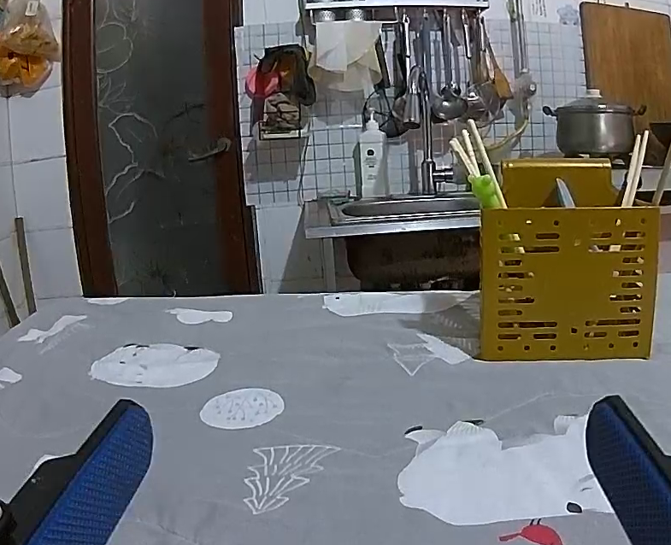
For this image, determine the depth of point <290, 342>. Report lengths in feet. -> about 1.6 feet
Guess how far point <192, 206> is from the lens. Report lengths in feet. -> about 5.6 feet
Camera-to-point <98, 184> range? Report lengths in feet. -> about 5.5 feet
Is it point <125, 326> or point <315, 120> that's farther from the camera? -> point <315, 120>
If I'm looking through this camera, how far away is point <223, 107>? Report lengths in feet. -> about 5.3 feet
I'd like the distance from the camera to point <421, 166>. Report lengths in feet. -> about 5.4 feet
I'd like to know the distance between point <315, 120> and point <290, 342>. Report lengths in feet. -> about 4.2 feet
